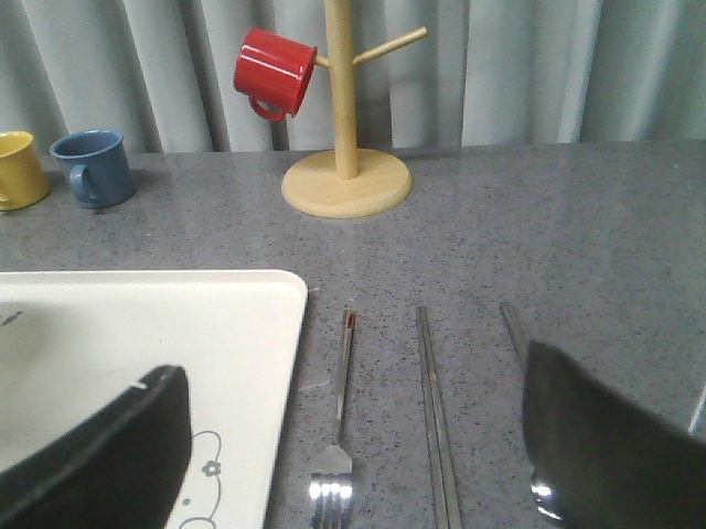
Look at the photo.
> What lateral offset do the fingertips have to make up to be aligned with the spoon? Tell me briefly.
12.1 cm right or so.
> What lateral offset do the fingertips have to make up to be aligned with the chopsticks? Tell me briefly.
5.1 cm right or so.
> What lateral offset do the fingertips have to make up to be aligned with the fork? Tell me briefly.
1.2 cm left or so.
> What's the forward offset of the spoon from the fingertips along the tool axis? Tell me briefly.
Roughly 27.6 cm ahead of the tips.
